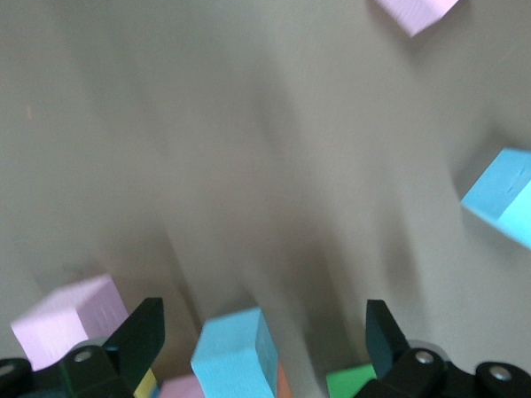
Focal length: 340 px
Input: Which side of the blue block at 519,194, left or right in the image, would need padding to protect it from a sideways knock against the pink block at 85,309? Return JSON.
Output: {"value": "left"}
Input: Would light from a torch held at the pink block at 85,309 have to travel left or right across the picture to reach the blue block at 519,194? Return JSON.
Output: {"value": "right"}
